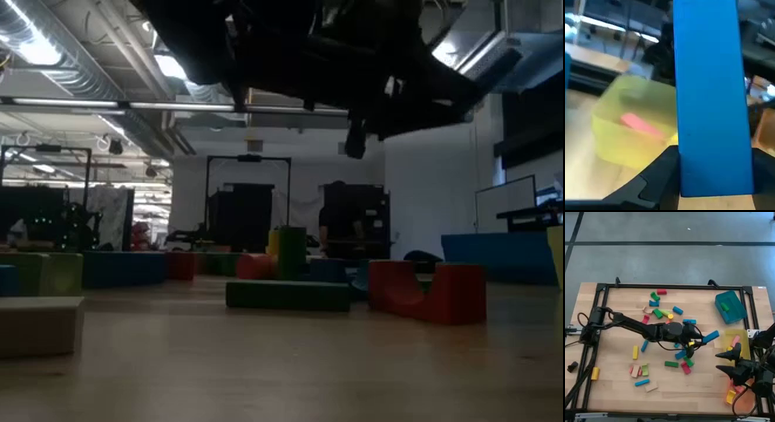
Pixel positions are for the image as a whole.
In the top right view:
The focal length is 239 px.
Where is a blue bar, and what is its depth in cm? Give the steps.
Position in the image: (712, 93)
Edges: (676, 97), (745, 93)
Size in the image = √((745 - 676)² + (97 - 93)²) = 69 px
Physical size ≈ 2.9 cm
Depth = focal length · physical size / size in the image = 239 · 2.9 / 69 = 10.0 cm
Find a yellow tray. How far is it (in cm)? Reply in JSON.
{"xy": [620, 130], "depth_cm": 27.0}
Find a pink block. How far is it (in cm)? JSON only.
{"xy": [643, 124], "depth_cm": 35.5}
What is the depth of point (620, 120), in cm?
36.2
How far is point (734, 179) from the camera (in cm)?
9.4
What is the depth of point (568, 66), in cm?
36.5
